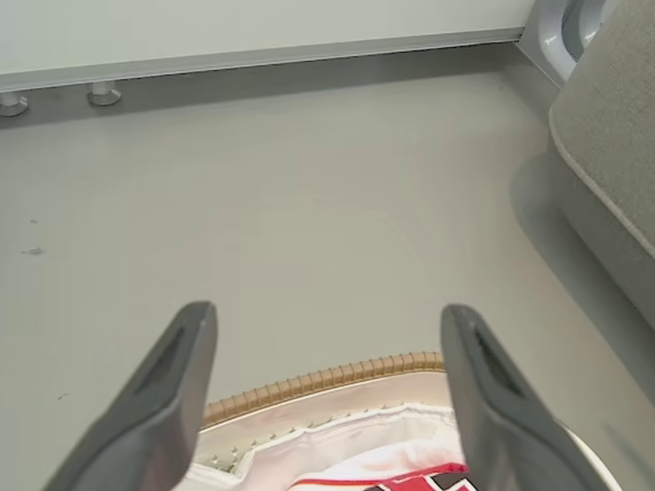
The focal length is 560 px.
Find the depth of the surface at column 45, row 312. Give it in mm. Return JSON.

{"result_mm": 486}

For the surface at column 434, row 109 and the surface at column 172, row 423, whose distance to the camera is larger? Return JSON.

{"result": "surface at column 434, row 109"}

Check the photo: how much farther is the surface at column 538, row 230 than the surface at column 91, row 481, in mm? Return JSON.

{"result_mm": 585}

